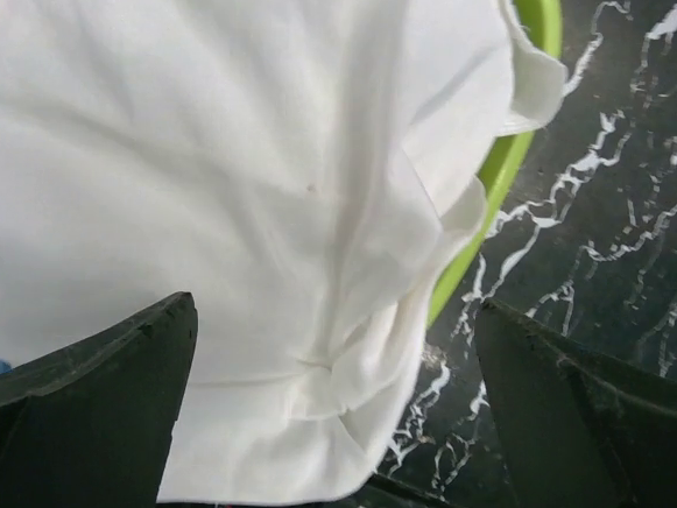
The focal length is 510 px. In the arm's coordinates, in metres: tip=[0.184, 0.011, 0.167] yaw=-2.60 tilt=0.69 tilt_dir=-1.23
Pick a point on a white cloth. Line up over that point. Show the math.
White cloth: at (197, 128)
Going straight down, the gripper lands at: (319, 276)
Gap right in the picture ≈ -0.039 m
Gap up in the picture ≈ 0.052 m
Picture right, in the arm's axes = (cos(yaw), sin(yaw)) = (cos(-2.60), sin(-2.60)) = (-0.857, -0.516)
Picture up, in the arm's axes = (-sin(yaw), cos(yaw)) = (0.516, -0.857)
Move = gap right · picture right + gap up · picture up = -0.039 · (-0.857, -0.516) + 0.052 · (0.516, -0.857) = (0.060, -0.024) m
Target = tip + move = (0.184, 0.011) + (0.060, -0.024) = (0.244, -0.013) m
Length of the move = √(0.060² + (-0.024)²) = 0.065 m
Lined up before moving (within 0.02 m)? 0.065 ≥ 0.02, so no
